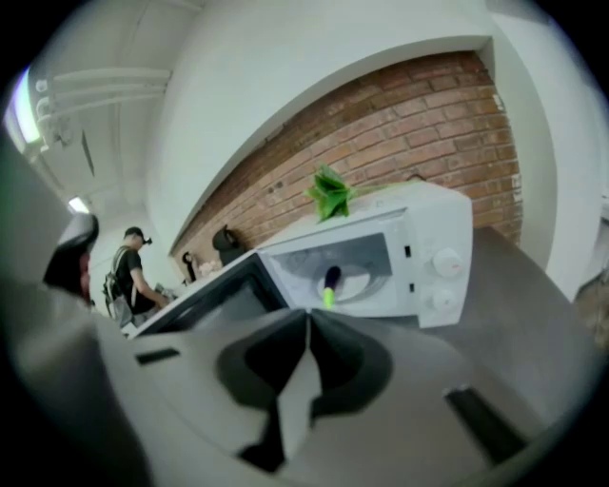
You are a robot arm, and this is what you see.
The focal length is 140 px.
(1) does the camera sit more than 0.74 metres from pixel [364, 259]
Solution: No
(2) What depth does the camera see the microwave @ [434, 248] at, in m? Reply in plain English.
Solution: 0.157 metres, roughly.
(3) Where along the depth axis is the eggplant @ [330, 284], counting from the camera, in m? Reply in plain English.
Solution: 0.372 metres or so.
(4) Would you say pixel [421, 134] is behind pixel [207, 292], depth-wise, from the camera's view?
Solution: Yes
